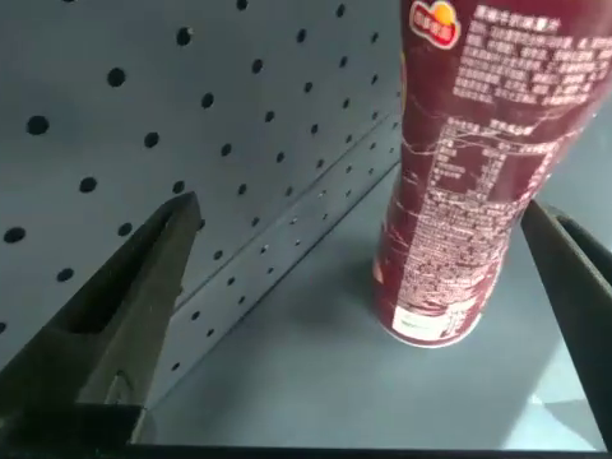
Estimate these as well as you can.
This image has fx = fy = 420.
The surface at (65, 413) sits 2.6 inches from the camera.
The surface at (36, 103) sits 4.1 inches from the camera.
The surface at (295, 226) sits 9.3 inches from the camera.
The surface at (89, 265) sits 5.6 inches from the camera.
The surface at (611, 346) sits 3.2 inches from the camera.
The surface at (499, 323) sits 9.4 inches from the camera.
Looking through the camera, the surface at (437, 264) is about 6.1 inches away.
